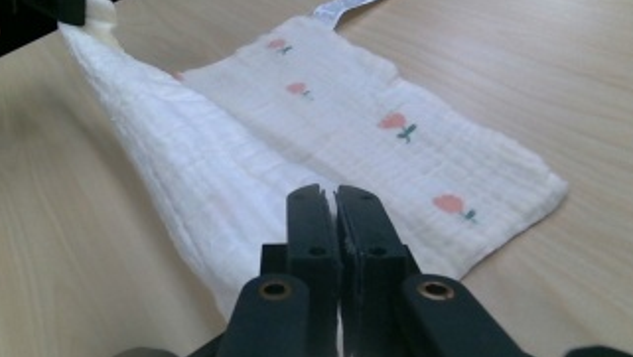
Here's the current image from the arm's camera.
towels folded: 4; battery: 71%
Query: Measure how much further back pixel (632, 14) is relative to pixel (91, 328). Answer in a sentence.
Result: Pixel (632, 14) is more remote from the camera than pixel (91, 328) by 4.3 inches.
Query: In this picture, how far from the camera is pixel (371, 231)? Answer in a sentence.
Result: Pixel (371, 231) lies at roughly 3.4 inches from the camera.
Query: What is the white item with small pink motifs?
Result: It is a piece of soft, crinkled cloth.
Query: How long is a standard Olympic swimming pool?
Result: An Olympic swimming pool is 50 metres long.
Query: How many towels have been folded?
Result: 4 towels
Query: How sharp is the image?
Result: The image is a little soft and grainy rather than crisp.
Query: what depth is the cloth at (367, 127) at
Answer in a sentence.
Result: The camera sees the cloth at (367, 127) at a depth of 11.2 inches.
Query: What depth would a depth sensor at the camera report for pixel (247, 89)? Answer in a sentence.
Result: In this image, the depth of pixel (247, 89) is roughly 13.3 inches.
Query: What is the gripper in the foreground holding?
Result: Nothing, its jaws look closed and empty.
